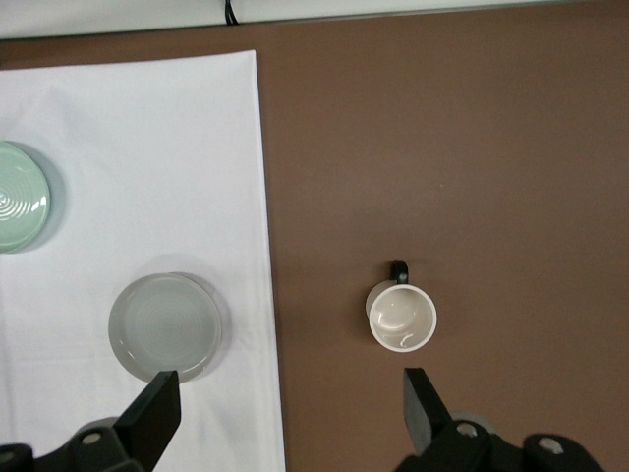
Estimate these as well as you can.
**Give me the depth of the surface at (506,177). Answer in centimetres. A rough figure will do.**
61 centimetres.

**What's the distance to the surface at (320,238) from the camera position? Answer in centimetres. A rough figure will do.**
62 centimetres.

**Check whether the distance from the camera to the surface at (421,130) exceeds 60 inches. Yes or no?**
No.

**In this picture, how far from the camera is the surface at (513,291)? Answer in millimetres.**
615 millimetres.

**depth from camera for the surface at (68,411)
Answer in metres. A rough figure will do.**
0.64 metres.

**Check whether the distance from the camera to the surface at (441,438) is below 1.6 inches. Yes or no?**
No.

